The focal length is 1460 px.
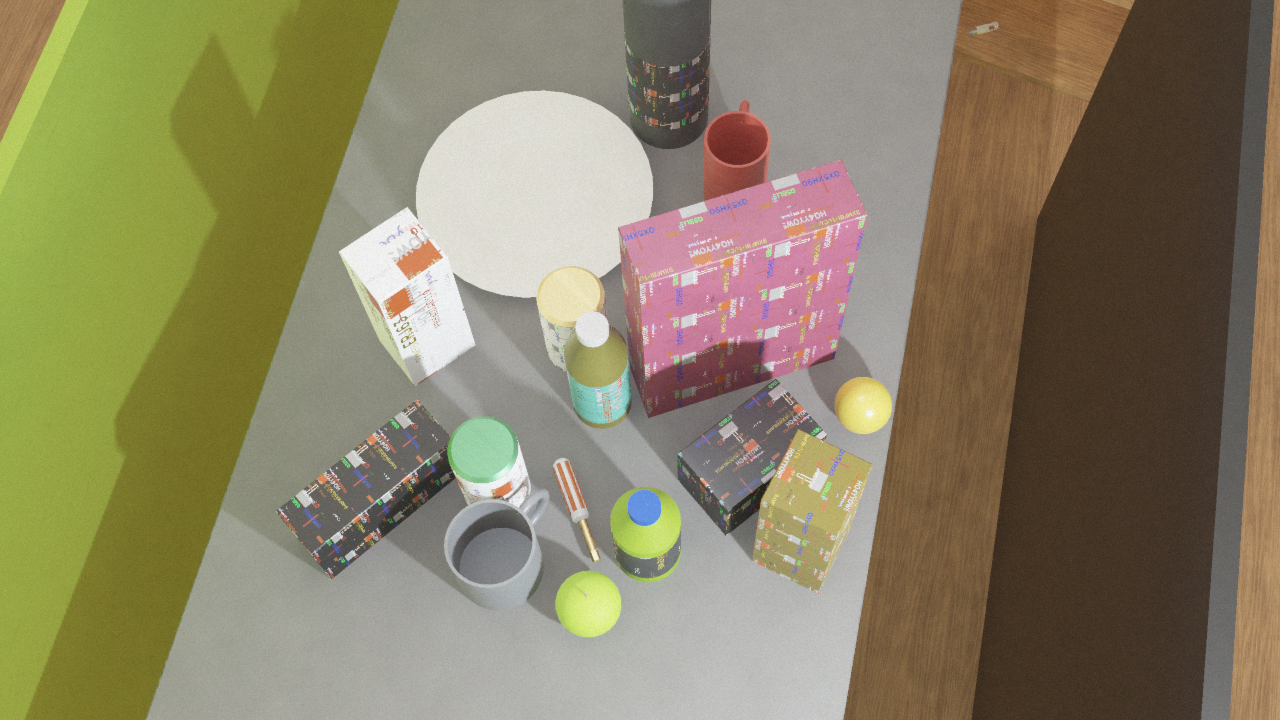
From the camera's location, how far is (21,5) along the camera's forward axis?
105.68 inches

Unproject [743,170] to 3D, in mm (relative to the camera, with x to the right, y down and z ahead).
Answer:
(105, -193, 1489)

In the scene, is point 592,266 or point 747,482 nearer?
point 747,482

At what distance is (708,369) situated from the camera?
1.424m

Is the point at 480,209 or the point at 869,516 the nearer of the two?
the point at 869,516

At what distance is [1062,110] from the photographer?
253.0cm

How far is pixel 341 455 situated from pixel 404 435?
0.389 feet

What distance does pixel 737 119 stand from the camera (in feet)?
4.985

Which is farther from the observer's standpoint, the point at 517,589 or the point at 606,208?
the point at 606,208

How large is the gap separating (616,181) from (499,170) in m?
0.130

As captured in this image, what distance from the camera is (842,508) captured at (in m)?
1.246

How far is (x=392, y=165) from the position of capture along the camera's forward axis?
1.618 metres

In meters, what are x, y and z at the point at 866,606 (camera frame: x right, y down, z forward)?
(0.339, 0.369, 2.190)

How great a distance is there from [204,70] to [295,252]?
408 millimetres

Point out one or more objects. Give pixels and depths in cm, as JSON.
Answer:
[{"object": "box", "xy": [808, 510], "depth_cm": 124.6}]

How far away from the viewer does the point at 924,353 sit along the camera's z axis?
2.353 metres

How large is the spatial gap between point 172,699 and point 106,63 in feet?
1.974

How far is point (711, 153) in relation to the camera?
1490 mm
